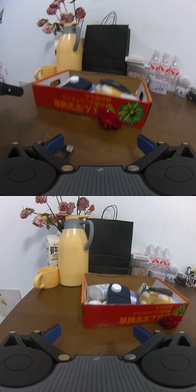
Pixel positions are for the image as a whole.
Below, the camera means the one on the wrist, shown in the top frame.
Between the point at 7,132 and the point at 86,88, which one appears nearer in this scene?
the point at 7,132

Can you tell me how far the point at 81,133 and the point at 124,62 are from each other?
1.485ft

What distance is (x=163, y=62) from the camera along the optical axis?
544 millimetres

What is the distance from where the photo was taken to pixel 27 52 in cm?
92.7

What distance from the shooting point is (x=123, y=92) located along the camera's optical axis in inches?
10.53

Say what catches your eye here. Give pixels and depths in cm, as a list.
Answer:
- small silvery cylinder (70,148): 17.7 cm

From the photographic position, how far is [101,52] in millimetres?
588

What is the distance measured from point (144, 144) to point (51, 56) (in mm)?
948

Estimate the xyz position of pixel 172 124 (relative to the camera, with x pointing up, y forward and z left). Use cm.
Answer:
(-7.2, 26.9, -21.7)

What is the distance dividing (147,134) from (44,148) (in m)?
0.223

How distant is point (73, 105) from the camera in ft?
0.899

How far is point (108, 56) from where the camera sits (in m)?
0.581

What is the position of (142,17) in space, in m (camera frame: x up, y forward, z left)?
(0.500, 0.510, -0.262)

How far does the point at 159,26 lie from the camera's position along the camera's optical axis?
19.46 inches

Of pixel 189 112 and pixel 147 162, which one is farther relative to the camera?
pixel 189 112

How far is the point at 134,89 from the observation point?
1.438 ft

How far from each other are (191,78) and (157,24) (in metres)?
0.396

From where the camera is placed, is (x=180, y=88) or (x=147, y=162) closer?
(x=147, y=162)
